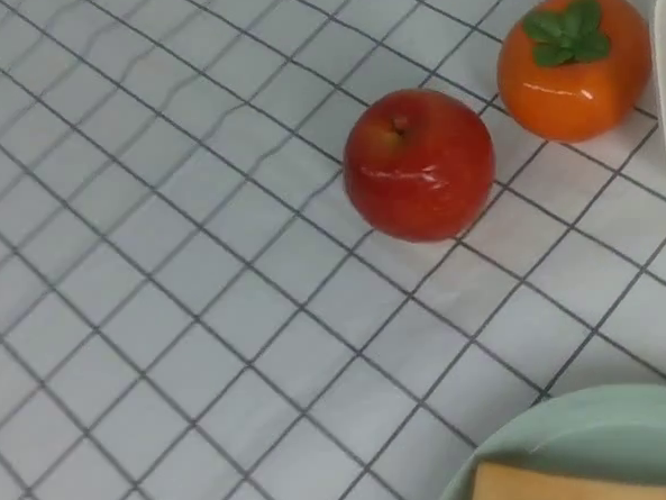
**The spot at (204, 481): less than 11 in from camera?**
no

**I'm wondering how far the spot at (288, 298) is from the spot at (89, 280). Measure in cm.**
roughly 13.7 cm

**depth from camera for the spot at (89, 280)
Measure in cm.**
roughly 64.9 cm

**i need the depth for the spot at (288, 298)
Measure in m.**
roughly 0.582 m

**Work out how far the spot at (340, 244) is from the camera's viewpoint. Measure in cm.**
roughly 58.7 cm

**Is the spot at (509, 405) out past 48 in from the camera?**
no

